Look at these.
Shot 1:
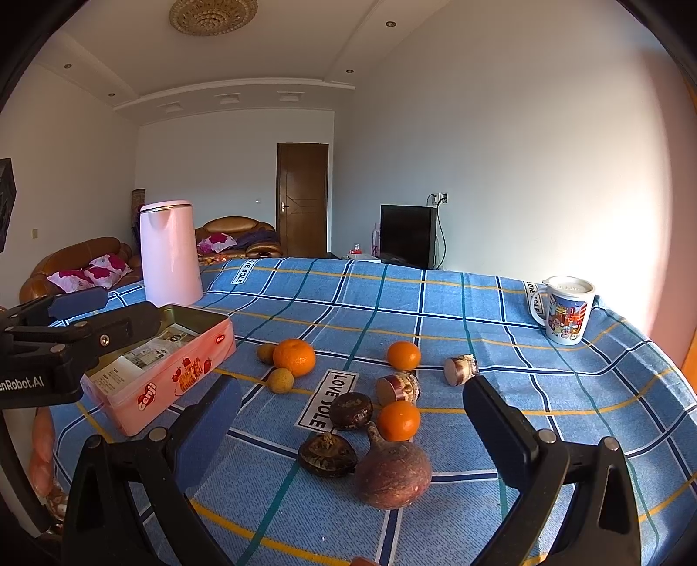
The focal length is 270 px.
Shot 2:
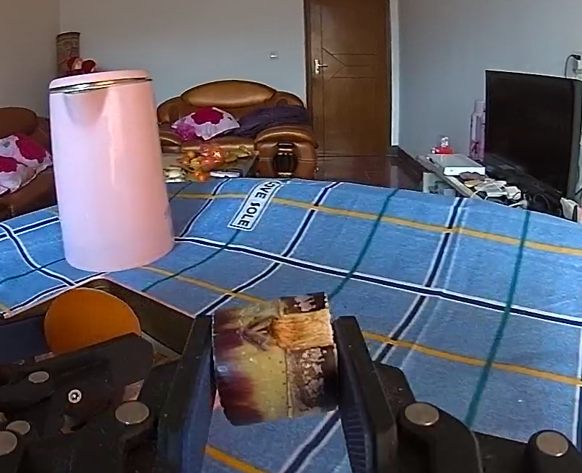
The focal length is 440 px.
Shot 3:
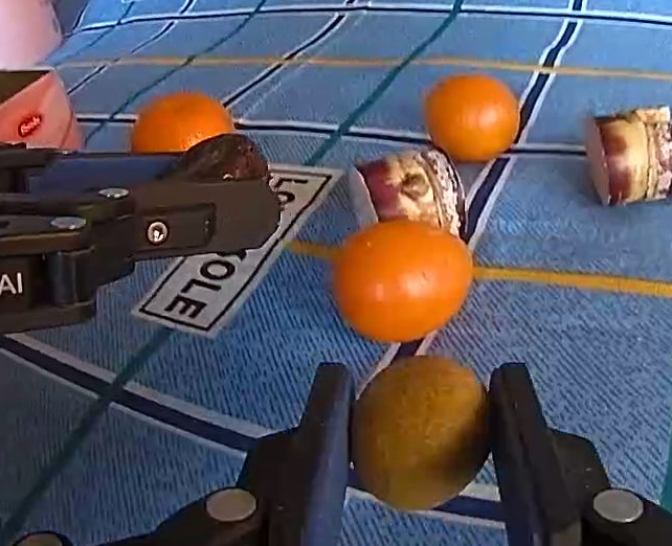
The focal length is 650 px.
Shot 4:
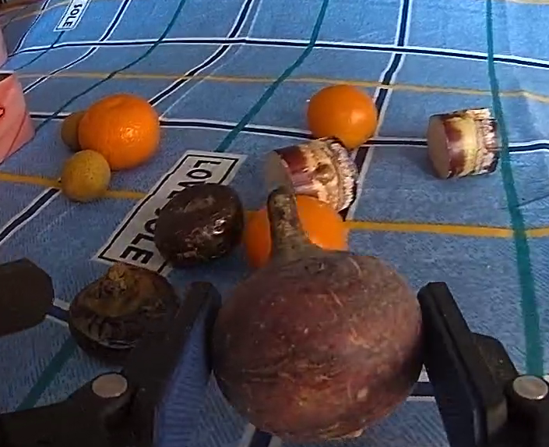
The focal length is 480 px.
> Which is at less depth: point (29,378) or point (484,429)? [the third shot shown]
Point (484,429)
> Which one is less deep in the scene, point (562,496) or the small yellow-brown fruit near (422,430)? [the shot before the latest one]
Point (562,496)
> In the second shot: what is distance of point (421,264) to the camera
16.5in
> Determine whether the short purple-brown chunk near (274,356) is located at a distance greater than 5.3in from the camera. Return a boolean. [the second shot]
False
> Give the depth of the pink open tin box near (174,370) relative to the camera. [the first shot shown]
8.8in
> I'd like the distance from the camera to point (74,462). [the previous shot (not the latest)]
6.7in
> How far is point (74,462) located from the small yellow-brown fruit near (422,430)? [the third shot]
4.6in
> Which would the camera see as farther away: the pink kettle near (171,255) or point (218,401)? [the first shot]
The pink kettle near (171,255)
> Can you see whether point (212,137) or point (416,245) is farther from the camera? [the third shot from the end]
Point (212,137)
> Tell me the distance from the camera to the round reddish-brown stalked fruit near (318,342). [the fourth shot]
3.6in
